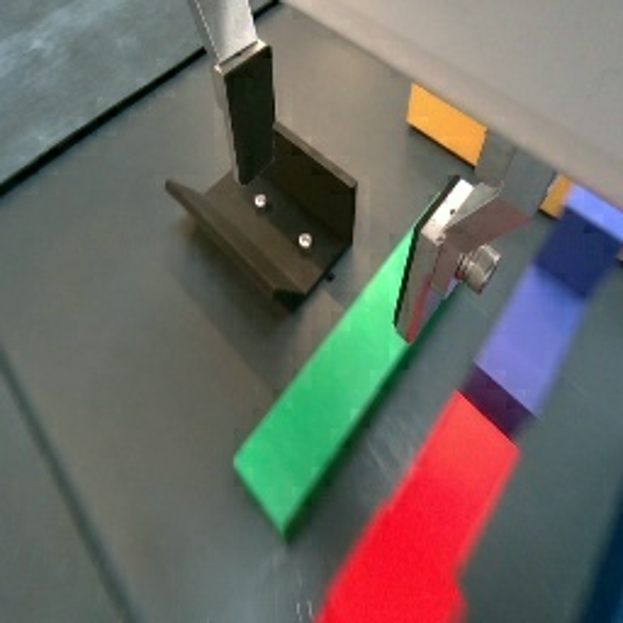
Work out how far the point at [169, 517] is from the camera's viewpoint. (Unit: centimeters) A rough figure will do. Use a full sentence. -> From the viewpoint of this photo, the point at [169, 517] is 22 cm away.
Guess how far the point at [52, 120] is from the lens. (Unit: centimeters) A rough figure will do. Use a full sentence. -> The picture puts the point at [52, 120] at a depth of 36 cm.
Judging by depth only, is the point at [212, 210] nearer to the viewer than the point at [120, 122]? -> yes
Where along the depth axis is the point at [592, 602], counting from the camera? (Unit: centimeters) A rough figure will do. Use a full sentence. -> The distance from the camera to the point at [592, 602] is 19 cm.
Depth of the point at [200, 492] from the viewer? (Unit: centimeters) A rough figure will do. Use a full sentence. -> The point at [200, 492] appears at a camera distance of 23 cm.
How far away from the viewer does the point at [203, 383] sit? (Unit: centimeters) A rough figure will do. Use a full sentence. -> Seen from the camera, the point at [203, 383] lies at a depth of 26 cm.
